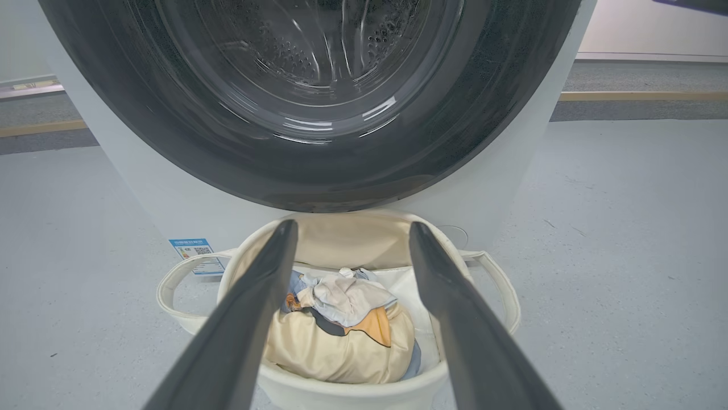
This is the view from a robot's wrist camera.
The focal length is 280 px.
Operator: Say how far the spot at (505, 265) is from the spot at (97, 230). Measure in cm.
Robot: Just about 104.6 cm.
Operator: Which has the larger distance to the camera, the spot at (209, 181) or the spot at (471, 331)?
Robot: That would be the spot at (209, 181).
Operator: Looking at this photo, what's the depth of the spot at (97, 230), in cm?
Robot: Maybe 74.2 cm.
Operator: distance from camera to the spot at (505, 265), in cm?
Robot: 60.8 cm.
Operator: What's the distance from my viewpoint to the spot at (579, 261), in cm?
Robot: Depth: 60.7 cm.
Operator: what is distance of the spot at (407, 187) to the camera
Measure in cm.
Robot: 37.2 cm or so.
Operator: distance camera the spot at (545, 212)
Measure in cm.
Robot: 72.6 cm from the camera.
